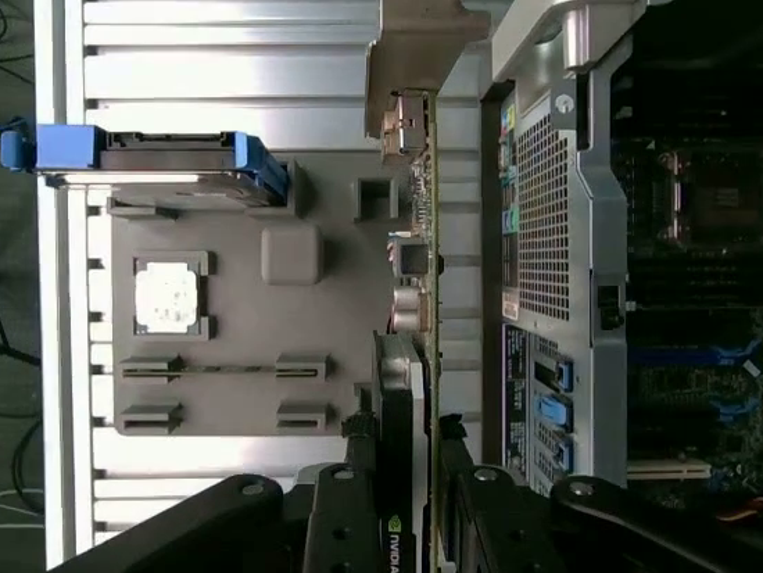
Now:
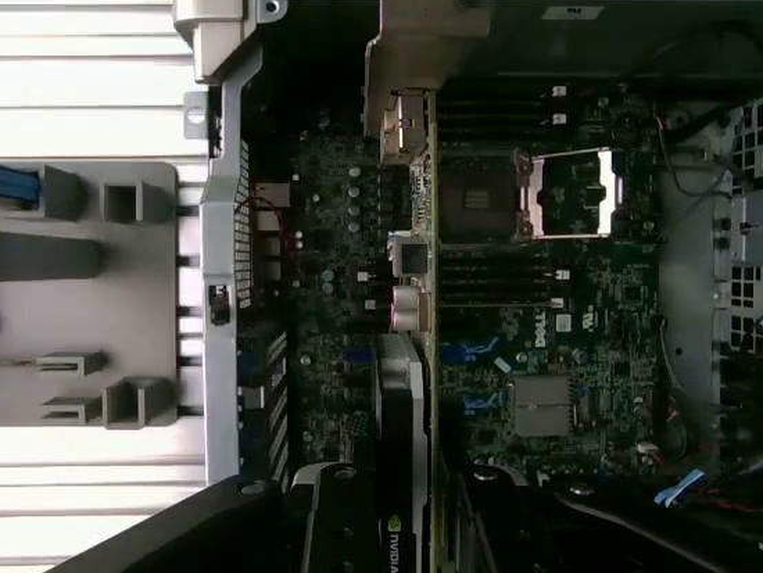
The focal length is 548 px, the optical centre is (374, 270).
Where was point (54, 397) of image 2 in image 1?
[280, 405]
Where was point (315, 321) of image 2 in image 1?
hidden
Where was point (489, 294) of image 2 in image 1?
[740, 296]
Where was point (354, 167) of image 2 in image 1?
hidden
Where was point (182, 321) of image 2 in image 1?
hidden
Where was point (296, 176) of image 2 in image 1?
hidden
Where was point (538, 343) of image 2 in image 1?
out of view
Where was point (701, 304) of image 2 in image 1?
out of view
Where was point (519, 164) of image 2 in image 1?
out of view
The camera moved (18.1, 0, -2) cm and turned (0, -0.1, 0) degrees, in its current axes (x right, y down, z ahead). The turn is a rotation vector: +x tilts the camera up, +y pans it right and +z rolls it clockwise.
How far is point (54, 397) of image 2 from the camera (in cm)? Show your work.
In image 1: (280, 405)
Lens distortion: small
Without the rotation = (280, 405) rotated by (0, 0.1, 0) degrees = (281, 405)
Parallax in x = 281 - 54 = 227 px
Pixels from centre = 281 - 374 = -93 px
Depth = (focal length * move right - pixels from centre * move ahead) / parallax = (548 * 18.1 - (-93) * (-2)) / 227 = (9918.8 - 186) / 227 = 9732.8 / 227 = 42.9 cm
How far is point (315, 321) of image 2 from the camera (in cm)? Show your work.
In image 1: hidden, so can't triangulate
Depth by eye ≈ 41.6 cm
